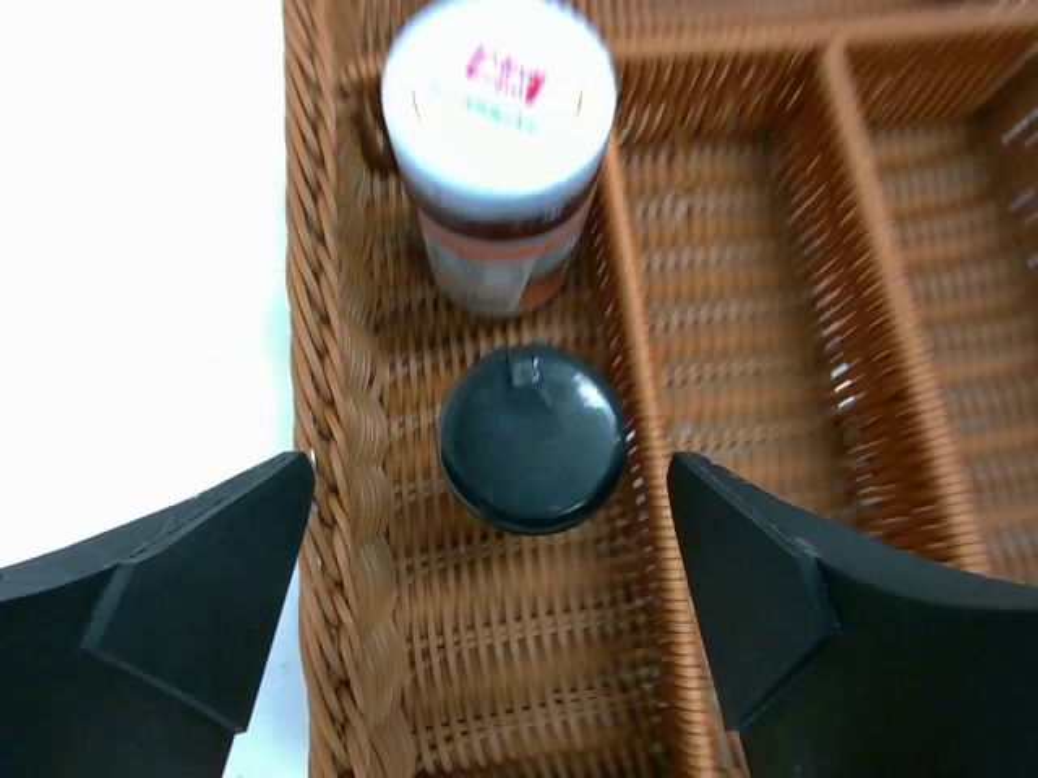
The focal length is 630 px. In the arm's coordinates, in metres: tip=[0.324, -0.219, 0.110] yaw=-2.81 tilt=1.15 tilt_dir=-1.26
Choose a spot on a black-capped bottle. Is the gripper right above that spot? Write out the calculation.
Black-capped bottle: at (531, 438)
Going straight down, the gripper lands at: (487, 468)
Offset right in the picture ~ 0.009 m
Offset up in the picture ~ 0.004 m
Picture right, in the arm's axes = (cos(yaw), sin(yaw)) = (cos(-2.81), sin(-2.81)) = (-0.946, -0.326)
Picture up, in the arm's axes = (-sin(yaw), cos(yaw)) = (0.326, -0.946)
Move = offset right * picture right + offset up * picture up = 0.009 * (-0.946, -0.326) + 0.004 * (0.326, -0.946) = (-0.007, -0.007) m
New position = tip + move = (0.324, -0.219) + (-0.007, -0.007) = (0.317, -0.226) m
Distance to move = sqrt((-0.007)**2 + (-0.007)**2) = 0.010 m
Lined up (within 0.02 m)? 0.010 < 0.02, so yes
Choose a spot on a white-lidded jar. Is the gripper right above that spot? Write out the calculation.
White-lidded jar: at (498, 114)
Going straight down, the gripper lands at: (487, 468)
Offset right in the picture ~ 0.002 m
Offset up in the picture ~ 0.091 m
Picture right, in the arm's axes = (cos(yaw), sin(yaw)) = (cos(-2.81), sin(-2.81)) = (-0.946, -0.326)
Picture up, in the arm's axes = (-sin(yaw), cos(yaw)) = (0.326, -0.946)
Move = offset right * picture right + offset up * picture up = 0.002 * (-0.946, -0.326) + 0.091 * (0.326, -0.946) = (0.028, -0.087) m
New position = tip + move = (0.324, -0.219) + (0.028, -0.087) = (0.352, -0.306) m
Distance to move = sqrt(0.028**2 + (-0.087)**2) = 0.091 m
Lined up (within 0.02 m)? 0.091 >= 0.02, so no
